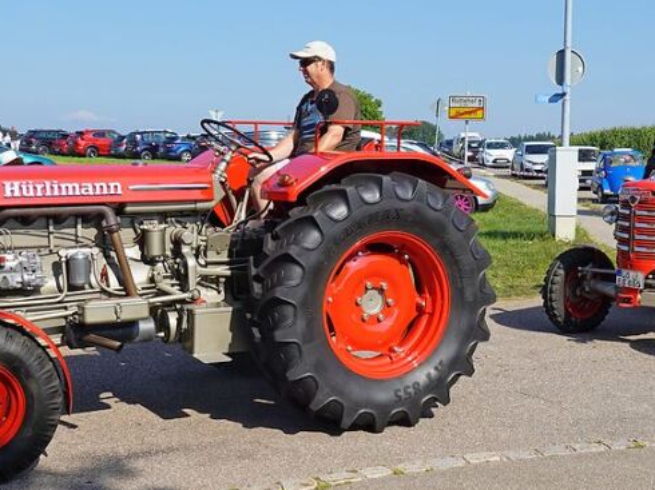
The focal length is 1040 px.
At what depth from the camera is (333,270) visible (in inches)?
225

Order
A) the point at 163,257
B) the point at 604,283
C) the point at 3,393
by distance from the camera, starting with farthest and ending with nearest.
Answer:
the point at 604,283, the point at 163,257, the point at 3,393

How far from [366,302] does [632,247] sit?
9.77 feet

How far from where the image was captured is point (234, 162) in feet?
20.1

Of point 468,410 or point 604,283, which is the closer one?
point 468,410

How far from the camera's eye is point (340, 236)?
5666mm

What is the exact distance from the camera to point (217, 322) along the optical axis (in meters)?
5.63

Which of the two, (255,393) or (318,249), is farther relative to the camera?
(255,393)

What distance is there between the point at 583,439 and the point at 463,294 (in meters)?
1.10

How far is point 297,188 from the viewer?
224 inches

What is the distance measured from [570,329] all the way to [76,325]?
469 cm

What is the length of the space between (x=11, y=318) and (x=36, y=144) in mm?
49493

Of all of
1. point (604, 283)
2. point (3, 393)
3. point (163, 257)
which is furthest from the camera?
point (604, 283)

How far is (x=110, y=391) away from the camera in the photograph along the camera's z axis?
664cm

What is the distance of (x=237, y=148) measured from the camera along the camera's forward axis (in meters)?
6.33

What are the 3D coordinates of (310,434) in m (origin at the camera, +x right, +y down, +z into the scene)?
(-0.09, 1.06, 5.79)

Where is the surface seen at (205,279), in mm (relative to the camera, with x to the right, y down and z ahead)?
(-698, 198, 5908)

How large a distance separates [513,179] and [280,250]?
35.8 metres

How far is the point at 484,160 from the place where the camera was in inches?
1923

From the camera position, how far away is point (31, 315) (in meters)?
5.32

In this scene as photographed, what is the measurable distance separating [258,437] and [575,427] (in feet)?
5.95

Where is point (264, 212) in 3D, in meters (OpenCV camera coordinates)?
(-0.37, -0.19, 6.09)
